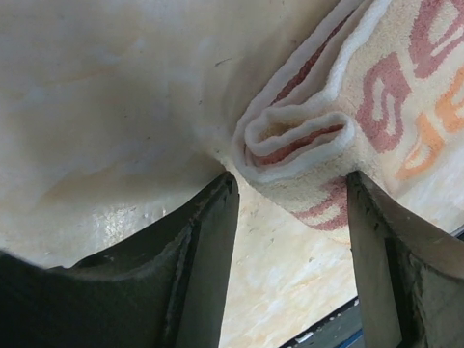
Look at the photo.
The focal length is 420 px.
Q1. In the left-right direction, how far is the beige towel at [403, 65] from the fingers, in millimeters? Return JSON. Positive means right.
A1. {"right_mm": 44}

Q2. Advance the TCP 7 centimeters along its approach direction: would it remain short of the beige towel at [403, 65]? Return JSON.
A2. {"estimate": false}

